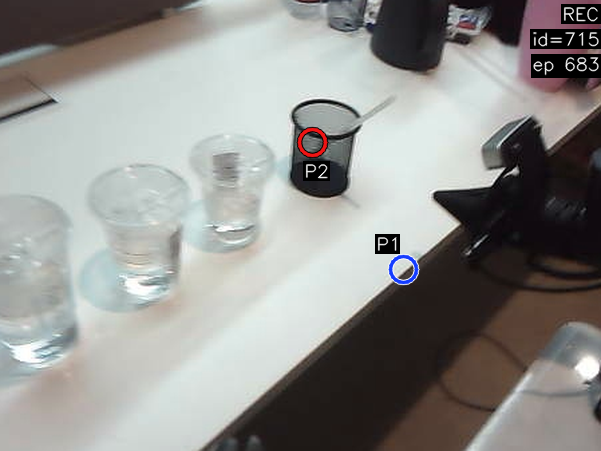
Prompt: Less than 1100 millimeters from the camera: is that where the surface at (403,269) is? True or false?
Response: True

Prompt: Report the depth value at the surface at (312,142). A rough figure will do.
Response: The surface at (312,142) sits about 759 millimeters away.

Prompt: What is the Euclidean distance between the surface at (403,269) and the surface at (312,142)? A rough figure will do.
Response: Roughly 193 millimeters.

